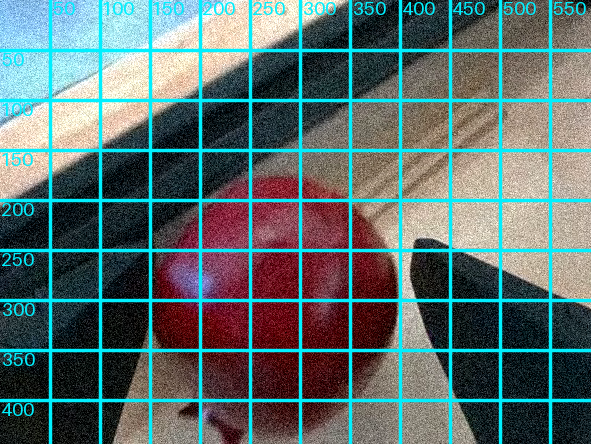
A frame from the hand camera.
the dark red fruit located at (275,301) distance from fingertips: 24 millimetres
